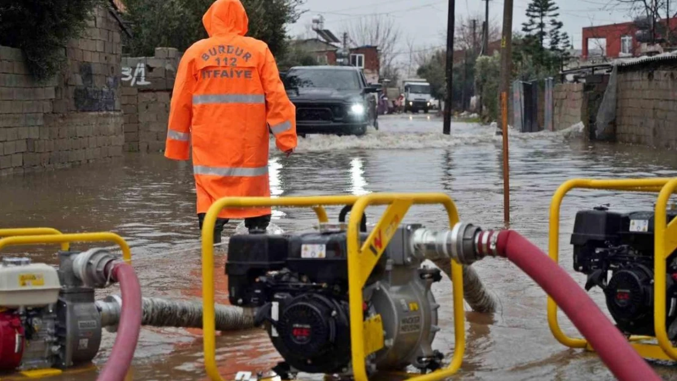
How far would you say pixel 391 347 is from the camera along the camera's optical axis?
4.79 meters

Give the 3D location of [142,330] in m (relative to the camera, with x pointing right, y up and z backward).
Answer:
(-1.08, -0.77, -6.68)

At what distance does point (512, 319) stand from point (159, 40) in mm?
26087

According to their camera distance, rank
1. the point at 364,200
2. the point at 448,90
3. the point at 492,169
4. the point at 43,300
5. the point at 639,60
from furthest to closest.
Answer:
the point at 448,90 > the point at 639,60 > the point at 492,169 > the point at 43,300 > the point at 364,200

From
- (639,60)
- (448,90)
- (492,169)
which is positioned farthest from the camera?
(448,90)

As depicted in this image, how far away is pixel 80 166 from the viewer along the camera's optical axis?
842 inches

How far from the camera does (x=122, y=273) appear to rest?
16.4 feet

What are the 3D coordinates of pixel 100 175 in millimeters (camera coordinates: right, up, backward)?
(-3675, 236, -18797)

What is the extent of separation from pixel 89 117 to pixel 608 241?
1754 centimetres

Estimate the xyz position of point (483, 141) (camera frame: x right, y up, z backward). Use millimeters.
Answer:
(3584, 1202, -29938)

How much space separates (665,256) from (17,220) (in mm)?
7933

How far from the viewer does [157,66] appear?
26922 mm

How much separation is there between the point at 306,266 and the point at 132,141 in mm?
22728

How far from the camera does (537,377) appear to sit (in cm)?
537

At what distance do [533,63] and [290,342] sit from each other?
48026mm

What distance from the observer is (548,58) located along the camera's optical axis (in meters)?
56.5

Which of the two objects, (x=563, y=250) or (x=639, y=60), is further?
(x=639, y=60)

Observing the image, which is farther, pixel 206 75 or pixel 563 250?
pixel 563 250

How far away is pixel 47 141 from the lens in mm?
20156

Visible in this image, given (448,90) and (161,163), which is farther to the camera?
(448,90)

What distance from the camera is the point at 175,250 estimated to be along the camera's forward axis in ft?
31.4

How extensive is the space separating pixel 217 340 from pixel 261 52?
6.75 feet

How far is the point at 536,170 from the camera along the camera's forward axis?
1858 centimetres
